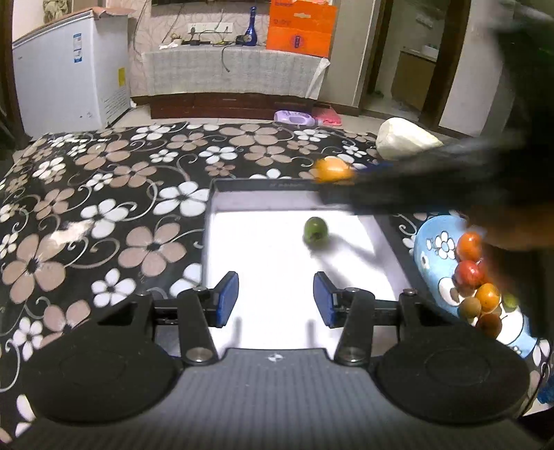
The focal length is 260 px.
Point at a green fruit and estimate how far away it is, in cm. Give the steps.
Location: (316, 232)
Endpoints: (315, 217), (315, 243)
Apparent size = 243 - 217 = 26 px
Real size ~ 2.8 cm
Distance = focal length * real size / apparent size = 260 * 2.8 / 26 = 28.0 cm
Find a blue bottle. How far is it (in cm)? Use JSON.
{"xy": [251, 38], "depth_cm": 152.8}
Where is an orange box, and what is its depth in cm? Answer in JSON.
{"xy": [301, 27], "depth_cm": 130.3}
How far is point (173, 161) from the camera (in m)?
0.364
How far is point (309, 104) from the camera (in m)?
1.678
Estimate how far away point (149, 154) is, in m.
0.373
